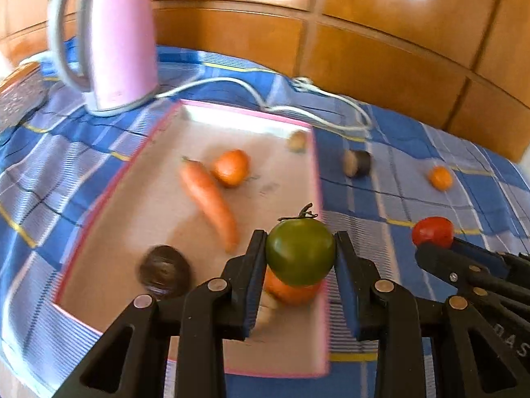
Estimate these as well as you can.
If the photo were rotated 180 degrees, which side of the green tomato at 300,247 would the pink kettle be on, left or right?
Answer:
Right
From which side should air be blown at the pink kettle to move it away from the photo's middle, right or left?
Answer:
Right
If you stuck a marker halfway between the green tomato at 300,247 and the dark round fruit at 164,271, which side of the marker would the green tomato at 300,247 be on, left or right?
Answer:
Right
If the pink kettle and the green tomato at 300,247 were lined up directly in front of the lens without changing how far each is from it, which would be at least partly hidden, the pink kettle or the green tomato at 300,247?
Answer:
The pink kettle
